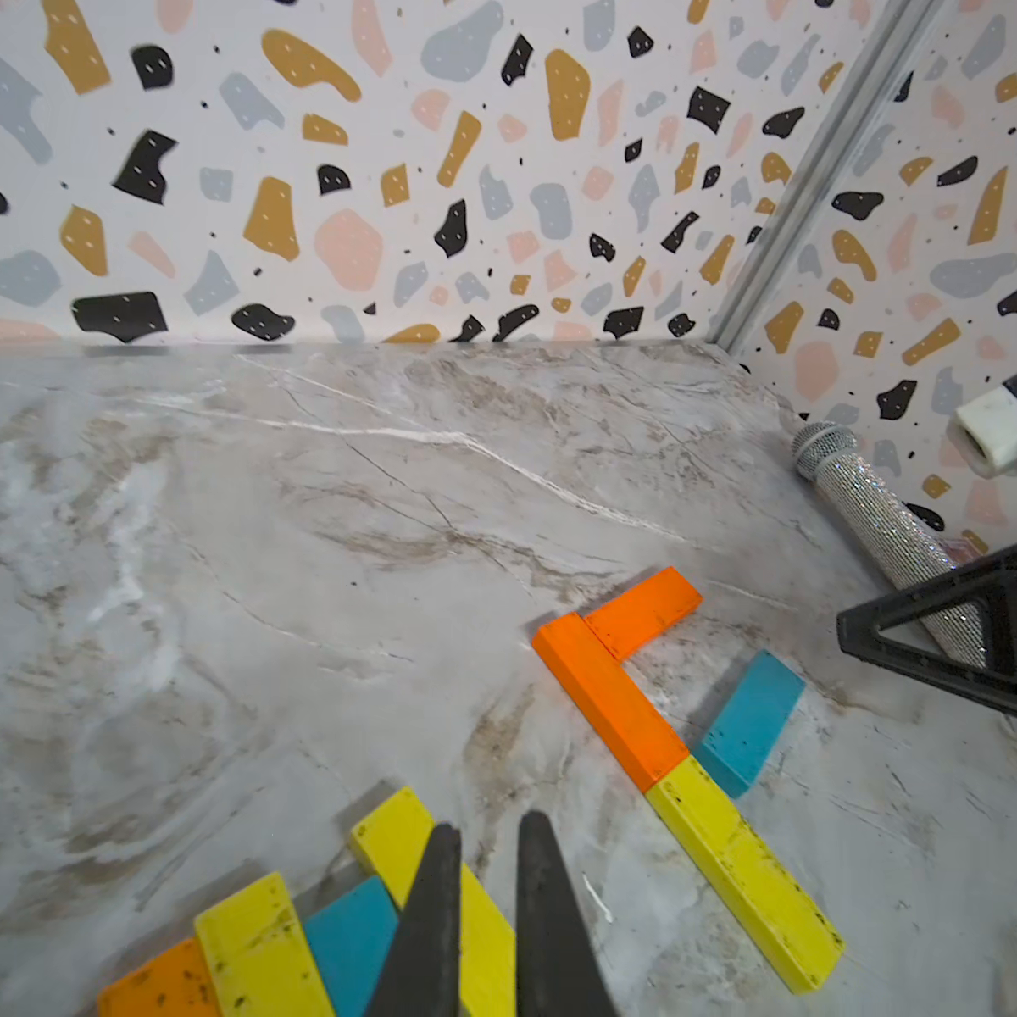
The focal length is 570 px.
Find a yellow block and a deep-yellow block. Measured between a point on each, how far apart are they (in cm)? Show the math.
Yellow block: pixel (780, 916), depth ≈ 24.0 cm
Deep-yellow block: pixel (249, 930), depth ≈ 19.1 cm
Gap in the image plane ≈ 20.6 cm
Depth gap = 24.0 − 19.1 = 4.9 cm
Straight-line distance = √(gap in the image plane² + depth gap²) = √(20.6² + 4.9²) = 21.2 cm
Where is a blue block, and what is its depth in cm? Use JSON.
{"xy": [741, 739], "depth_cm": 29.4}
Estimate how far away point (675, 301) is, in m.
0.669
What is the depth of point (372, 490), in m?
0.368
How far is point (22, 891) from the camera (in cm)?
19.3
